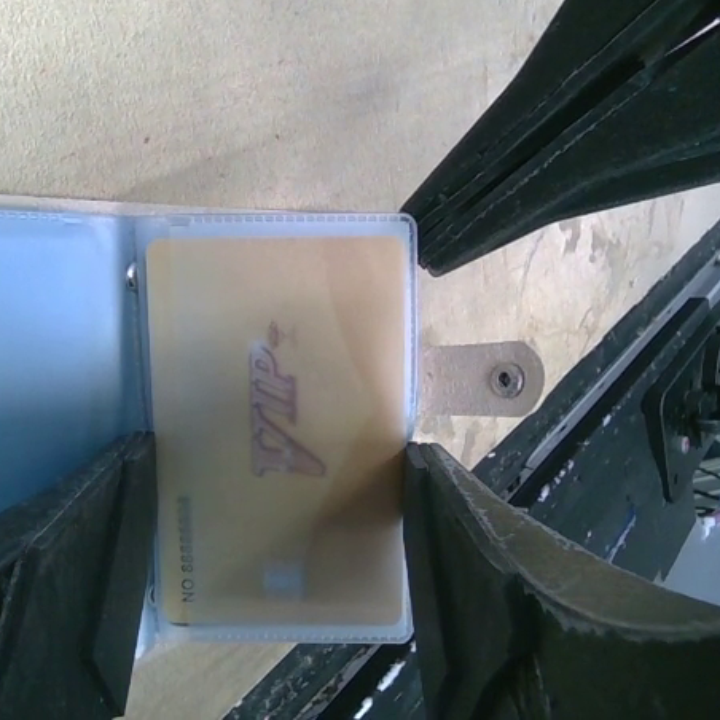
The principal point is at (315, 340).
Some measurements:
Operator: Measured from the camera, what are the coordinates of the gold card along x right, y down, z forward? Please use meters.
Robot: -0.008, -0.006, 0.142
